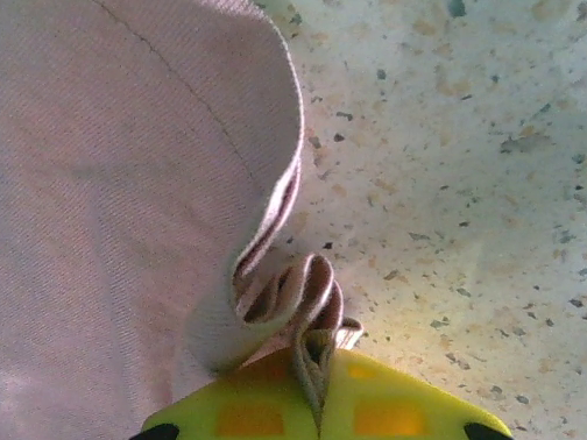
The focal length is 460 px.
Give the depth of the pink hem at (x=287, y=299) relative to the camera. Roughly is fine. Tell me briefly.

4 inches.

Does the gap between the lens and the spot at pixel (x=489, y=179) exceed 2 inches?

yes

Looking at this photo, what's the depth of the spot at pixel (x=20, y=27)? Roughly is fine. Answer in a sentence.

The spot at pixel (x=20, y=27) sits about 3 inches away.

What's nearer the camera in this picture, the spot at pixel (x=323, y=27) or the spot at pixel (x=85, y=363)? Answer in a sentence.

The spot at pixel (x=323, y=27) sits closer.

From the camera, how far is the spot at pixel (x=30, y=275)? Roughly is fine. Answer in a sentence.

It's 5 inches away.

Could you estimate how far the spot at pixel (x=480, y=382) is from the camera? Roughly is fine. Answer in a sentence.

It's 4 inches away.

